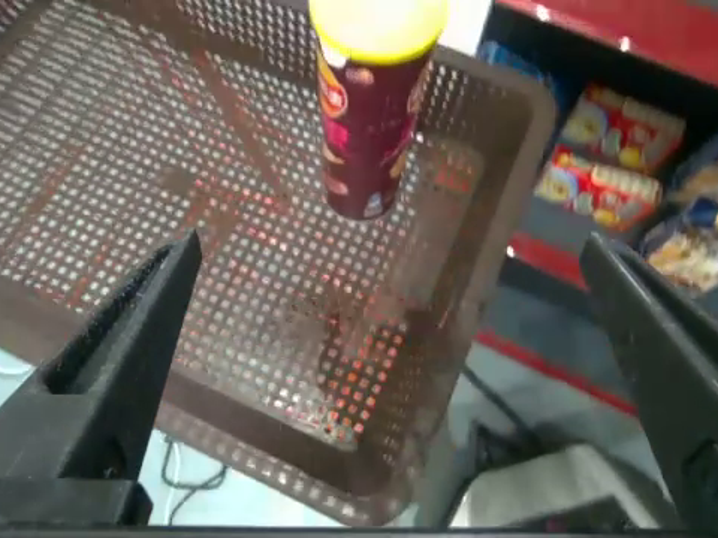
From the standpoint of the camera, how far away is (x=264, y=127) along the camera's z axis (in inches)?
18.33

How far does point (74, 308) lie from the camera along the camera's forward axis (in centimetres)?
40.7

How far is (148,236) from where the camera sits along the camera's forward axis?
0.43 metres

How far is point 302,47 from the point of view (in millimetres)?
439

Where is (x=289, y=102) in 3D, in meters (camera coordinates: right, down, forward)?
(-0.067, -0.160, 0.472)

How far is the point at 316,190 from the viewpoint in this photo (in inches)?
17.61

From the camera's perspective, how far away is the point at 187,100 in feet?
1.55

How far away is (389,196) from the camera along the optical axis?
15.80 inches

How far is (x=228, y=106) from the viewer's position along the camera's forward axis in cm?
47.0

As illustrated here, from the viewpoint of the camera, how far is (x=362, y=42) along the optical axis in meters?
0.24
